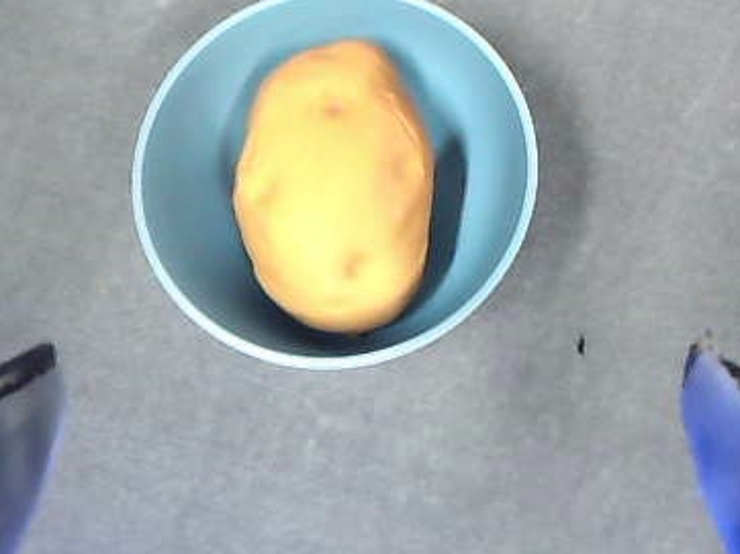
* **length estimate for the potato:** 9.1 centimeters
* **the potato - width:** 6.1 centimeters
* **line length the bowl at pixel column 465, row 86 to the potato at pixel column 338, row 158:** 5.6 centimeters
